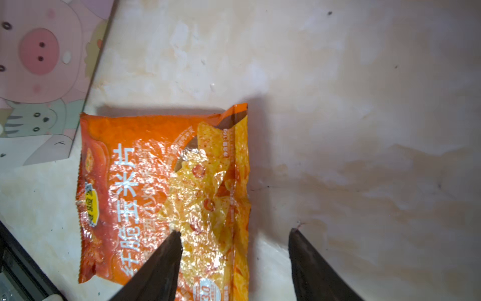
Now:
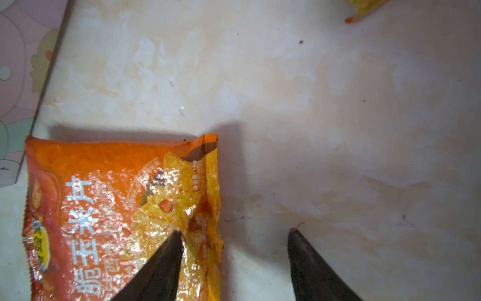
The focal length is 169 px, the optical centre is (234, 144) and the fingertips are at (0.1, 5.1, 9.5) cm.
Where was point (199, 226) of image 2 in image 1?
[228, 191]
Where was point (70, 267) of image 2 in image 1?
[115, 224]
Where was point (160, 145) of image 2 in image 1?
[194, 116]
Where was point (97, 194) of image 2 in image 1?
[139, 159]
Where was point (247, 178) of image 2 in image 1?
[273, 149]
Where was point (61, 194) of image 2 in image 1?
[109, 159]
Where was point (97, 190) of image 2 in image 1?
[139, 156]
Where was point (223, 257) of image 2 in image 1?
[248, 225]
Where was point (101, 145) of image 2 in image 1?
[142, 118]
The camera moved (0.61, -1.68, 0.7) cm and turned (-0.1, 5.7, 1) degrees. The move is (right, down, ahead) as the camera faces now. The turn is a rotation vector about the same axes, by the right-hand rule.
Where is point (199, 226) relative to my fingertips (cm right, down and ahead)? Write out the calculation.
Match in image 1: (228, 191)
Lens distortion: small
With the camera's turn undone = (228, 191) rotated by (0.1, -5.7, -1) degrees = (212, 191)
Disparity in y = 191 - 226 = -35 px
Pixels from centre = 191 - 144 = 47 px
Depth = (focal length * move down - pixels from centre * move ahead) / disparity = (169 * (-1.68) - 47 * 0.7) / (-35) = (-283.92 - 32.9) / (-35) = -316.82 / (-35) = 9.1 cm
Right of the camera ≈ -1.9 cm
Down from the camera ≈ 4.1 cm
From the fingertips = (right, down, depth) - fingertips = (-1.9, 4.1, 9.1) - (0.1, 5.1, 9.5) = (-2.0, -1.0, -0.4) cm
Between the fingers? maybe
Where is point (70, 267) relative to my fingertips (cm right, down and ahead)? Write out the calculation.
Match in image 1: (115, 224)
Lens distortion: small
With the camera's turn undone = (115, 224) rotated by (0.1, -5.7, -1) degrees = (90, 232)
Disparity in y = 232 - 267 = -35 px
Pixels from centre = 232 - 144 = 88 px
Depth = (focal length * move down - pixels from centre * move ahead) / disparity = (169 * (-1.68) - 88 * 0.7) / (-35) = (-283.92 - 61.6) / (-35) = -345.52 / (-35) = 9.9 cm
Right of the camera ≈ -9.6 cm
Down from the camera ≈ 6.7 cm
From the fingertips = (right, down, depth) - fingertips = (-9.6, 6.7, 9.9) - (0.1, 5.1, 9.5) = (-9.7, 1.6, 0.4) cm
Between the fingers? no
